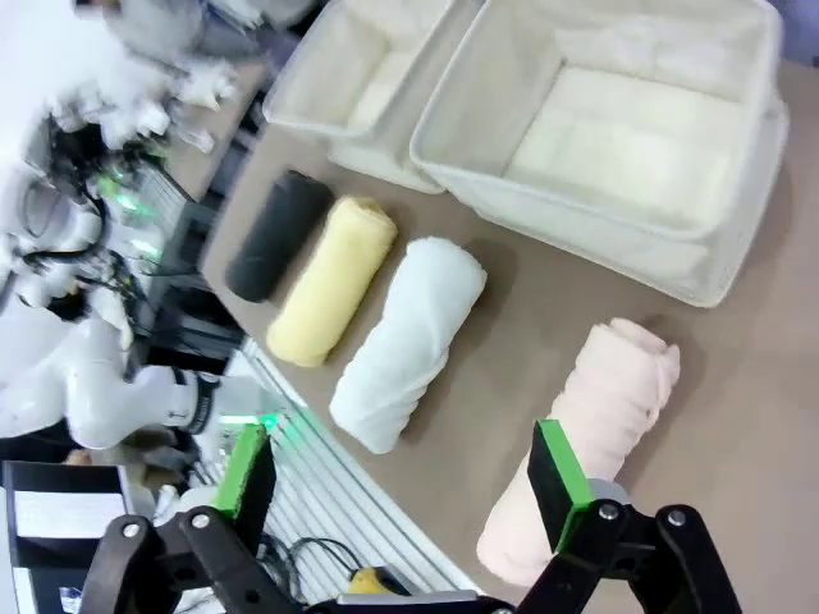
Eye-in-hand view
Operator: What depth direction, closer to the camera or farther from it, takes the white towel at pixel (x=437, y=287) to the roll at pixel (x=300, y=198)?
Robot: farther
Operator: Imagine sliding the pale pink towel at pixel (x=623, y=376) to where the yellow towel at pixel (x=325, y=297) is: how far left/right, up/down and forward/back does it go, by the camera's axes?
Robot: left by 24.4 cm, up by 6.3 cm and forward by 23.9 cm
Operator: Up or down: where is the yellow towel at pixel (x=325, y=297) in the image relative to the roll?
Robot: down
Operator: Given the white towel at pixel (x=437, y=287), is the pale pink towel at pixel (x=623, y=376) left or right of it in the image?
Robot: right
